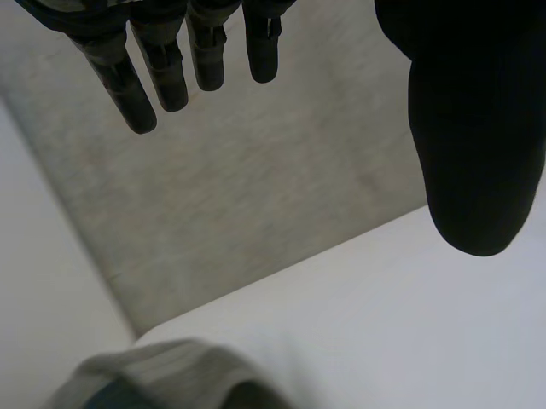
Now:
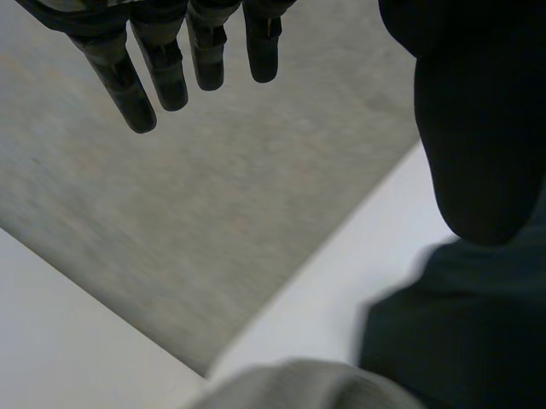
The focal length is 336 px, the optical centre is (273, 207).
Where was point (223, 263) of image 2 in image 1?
[194, 252]
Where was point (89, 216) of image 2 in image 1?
[102, 168]
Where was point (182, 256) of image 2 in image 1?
[163, 232]
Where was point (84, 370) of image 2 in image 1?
[50, 293]
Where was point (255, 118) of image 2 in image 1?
[270, 151]
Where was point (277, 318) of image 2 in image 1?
[220, 314]
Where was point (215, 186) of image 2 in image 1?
[216, 189]
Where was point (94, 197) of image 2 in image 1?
[114, 155]
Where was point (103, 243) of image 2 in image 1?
[104, 195]
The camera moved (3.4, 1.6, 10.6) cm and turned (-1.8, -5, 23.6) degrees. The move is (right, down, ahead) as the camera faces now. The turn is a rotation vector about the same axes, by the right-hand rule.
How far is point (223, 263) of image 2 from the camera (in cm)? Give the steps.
Match in image 1: (194, 252)
Lens distortion: small
Without the rotation = (194, 252) rotated by (1.8, 5, -23.6) degrees = (246, 262)
Parallax in x = 246 − 223 = 23 px
Pixels from centre = 246 − 273 = -27 px
Depth = (focal length × move right − pixels from centre × move ahead) / parallax = (336 × 3.4 − (-27) × 10.6) / 23 = (1142.4 − (-286.2)) / 23 = 1428.6 / 23 = 62.1 cm
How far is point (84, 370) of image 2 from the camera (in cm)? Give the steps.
Match in image 1: (50, 293)
Lens distortion: small
Without the rotation = (50, 293) rotated by (1.8, 5, -23.6) degrees = (138, 350)
Parallax in x = 138 − 84 = 54 px
Pixels from centre = 138 − 273 = -135 px
Depth = (focal length × move right − pixels from centre × move ahead) / parallax = (336 × 3.4 − (-135) × 10.6) / 54 = (1142.4 − (-1431)) / 54 = 2573.4 / 54 = 47.7 cm
